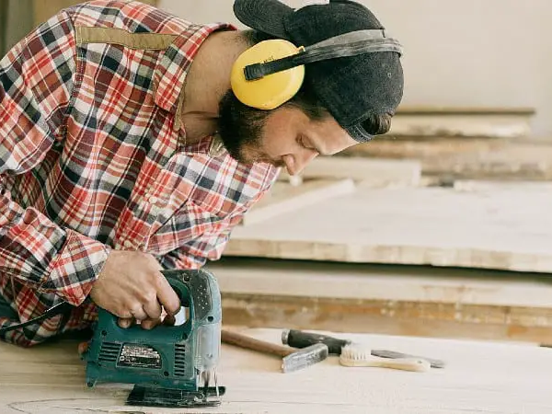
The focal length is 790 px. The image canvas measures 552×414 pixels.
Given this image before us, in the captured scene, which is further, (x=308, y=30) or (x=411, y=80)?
(x=411, y=80)

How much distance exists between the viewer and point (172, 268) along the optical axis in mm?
2238

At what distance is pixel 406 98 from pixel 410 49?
11.9 inches

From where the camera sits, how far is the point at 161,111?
197cm

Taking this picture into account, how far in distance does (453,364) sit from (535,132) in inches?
119

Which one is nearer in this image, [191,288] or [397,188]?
[191,288]

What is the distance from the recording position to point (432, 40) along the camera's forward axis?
479 centimetres

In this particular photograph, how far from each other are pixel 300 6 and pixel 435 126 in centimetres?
273

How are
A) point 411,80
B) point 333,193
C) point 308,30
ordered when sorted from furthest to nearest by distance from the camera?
point 411,80, point 333,193, point 308,30

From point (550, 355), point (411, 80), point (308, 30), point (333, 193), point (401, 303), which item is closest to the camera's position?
point (308, 30)

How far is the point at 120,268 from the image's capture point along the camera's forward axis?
186 cm

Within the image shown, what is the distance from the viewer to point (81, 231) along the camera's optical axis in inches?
79.4

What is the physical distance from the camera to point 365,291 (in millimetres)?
2758

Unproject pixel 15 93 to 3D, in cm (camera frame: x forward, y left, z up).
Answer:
(182, 60, 26)

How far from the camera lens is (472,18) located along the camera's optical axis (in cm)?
475

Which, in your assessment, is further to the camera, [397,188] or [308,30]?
[397,188]

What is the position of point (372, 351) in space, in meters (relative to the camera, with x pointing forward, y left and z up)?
(2.14, -0.26, -0.39)

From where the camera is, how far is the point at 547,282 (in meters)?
2.79

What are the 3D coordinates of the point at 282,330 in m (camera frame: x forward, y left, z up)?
(2.28, -0.02, -0.36)

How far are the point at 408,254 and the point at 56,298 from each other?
126cm

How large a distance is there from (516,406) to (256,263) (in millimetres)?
1329

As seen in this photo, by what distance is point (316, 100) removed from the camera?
180 centimetres

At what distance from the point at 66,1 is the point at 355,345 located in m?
2.97
